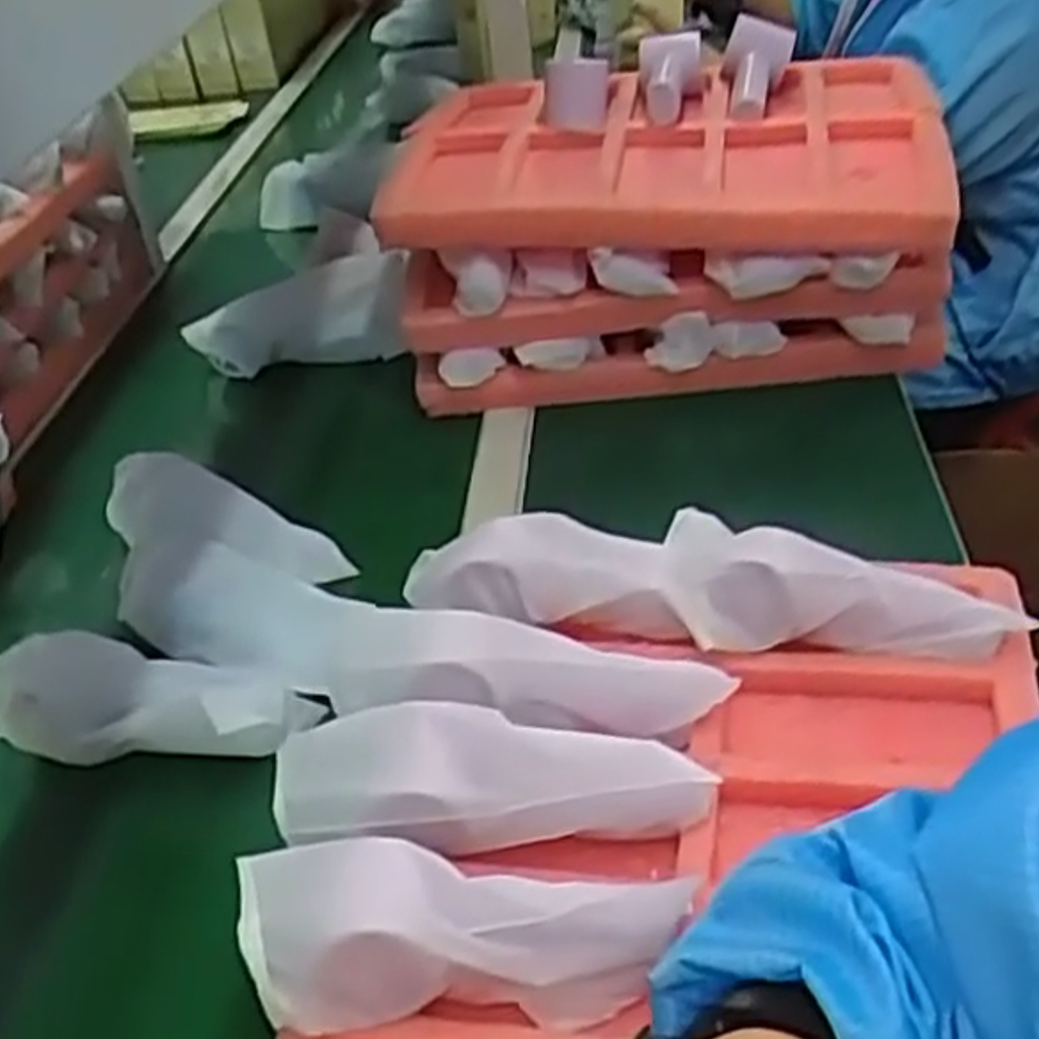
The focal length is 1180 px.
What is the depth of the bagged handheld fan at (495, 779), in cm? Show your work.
Edge pixels: (275, 768), (715, 799)
True span ≈ 21.4 cm
Span in the image = √((715 − 275)² + (799 − 768)²) = 441 px
Distance = focal length × true span ÷ span in the image = 1180 × 21.4 ÷ 441 = 57.3 cm
